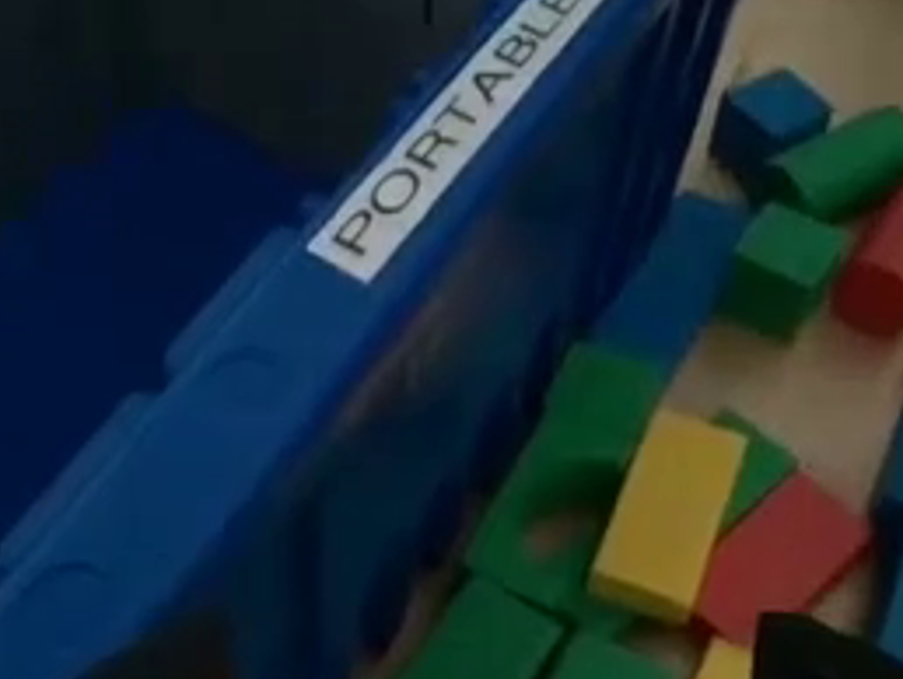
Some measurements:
**Question:** Can the hand, opened 1.3 cm, get around the small yellow block at pixel (659,533)?
**Answer:** No

**Question:** How wide is the red block at pixel (792,544), so I know how far to open the claw? Round it. Reply in plain English.
**Answer:** I'd estimate 3 cm.

**Question:** Quick one: depth of the small yellow block at pixel (659,533)? Round it. Reply in plain English.
**Answer:** The small yellow block at pixel (659,533) sits about 31 cm away.

**Question:** I'd like the distance from the camera to the red block at pixel (792,544). Round it. Reply in plain English.
**Answer:** The red block at pixel (792,544) sits about 33 cm away.

